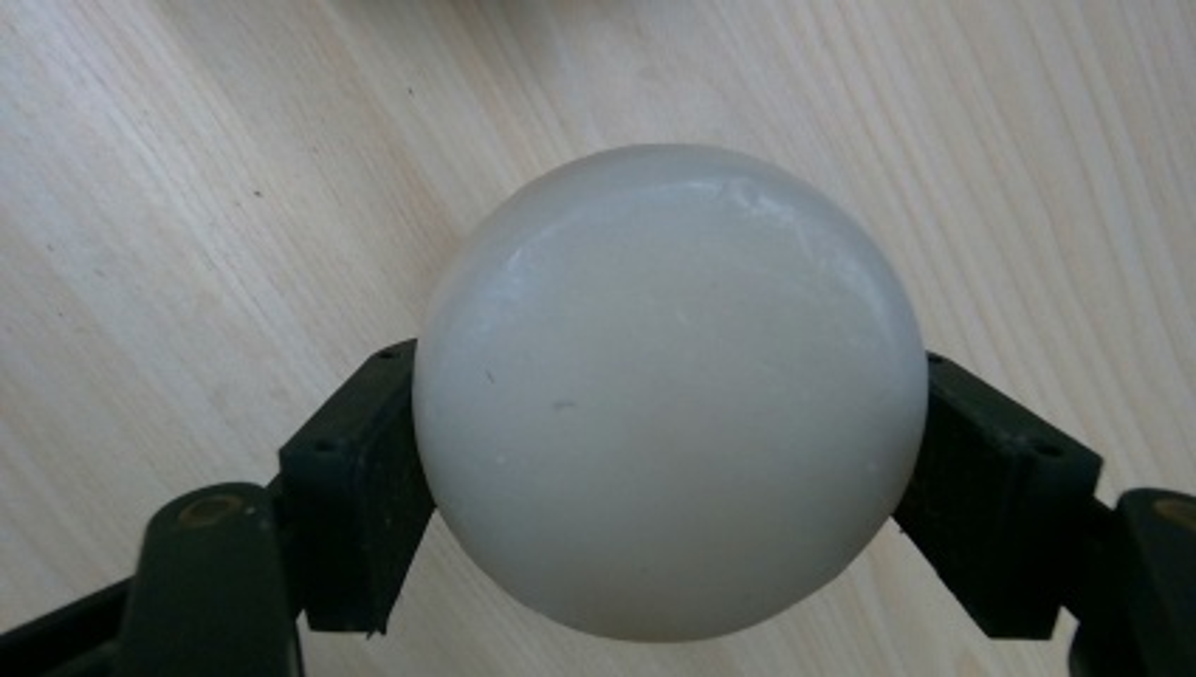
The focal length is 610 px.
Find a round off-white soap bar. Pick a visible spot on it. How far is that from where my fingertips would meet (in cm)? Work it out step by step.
Where the fingertips would meet: at (645, 385), depth ≈ 11.2 cm
Round off-white soap bar: at (669, 359), depth ≈ 7.1 cm
Forward = object depth - fingertip depth = 7.1 - 11.2 = -4.1 cm
Right of the fingertips ≈ 0.0 cm
Down from the fingertips ≈ -0.6 cm
Straight-line distance = √(forward² + right² + down²) = √((-4.1)² + 0.0² + (-0.6)²) = 4.1 cm
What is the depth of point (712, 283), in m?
0.069
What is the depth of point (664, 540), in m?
0.078
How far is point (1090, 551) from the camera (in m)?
0.067
